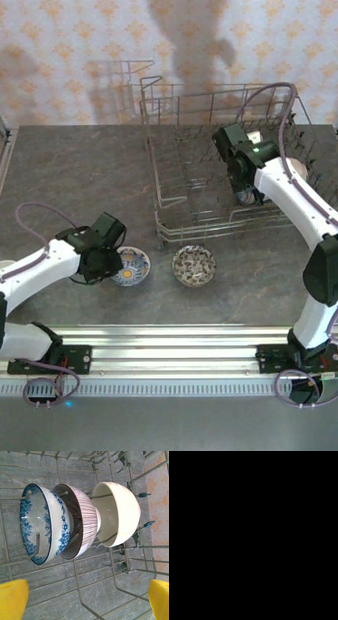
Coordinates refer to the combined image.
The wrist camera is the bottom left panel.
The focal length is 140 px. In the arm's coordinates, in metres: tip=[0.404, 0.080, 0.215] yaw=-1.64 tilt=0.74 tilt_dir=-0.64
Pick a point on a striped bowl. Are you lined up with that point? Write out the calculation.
Striped bowl: pixel (80, 521)
Going straight down, the gripper lands at: (44, 565)
Error right in the image ≈ 0.024 m
Error up in the image ≈ 0.064 m
Image right, in the arm's axes = (cos(yaw), sin(yaw)) = (cos(-1.64), sin(-1.64)) = (-0.069, -0.998)
Image up, in the arm's axes = (-sin(yaw), cos(yaw)) = (0.998, -0.069)
Move = error right × image right + error up × image up = 0.024 × (-0.069, -0.998) + 0.064 × (0.998, -0.069) = (0.062, -0.028) m
Target = tip + move = (0.404, 0.080) + (0.062, -0.028) = (0.466, 0.052) m
Length of the move = √(0.062² + (-0.028)²) = 0.068 m
Lined up (within 0.02 m)? 0.068 ≥ 0.02, so no
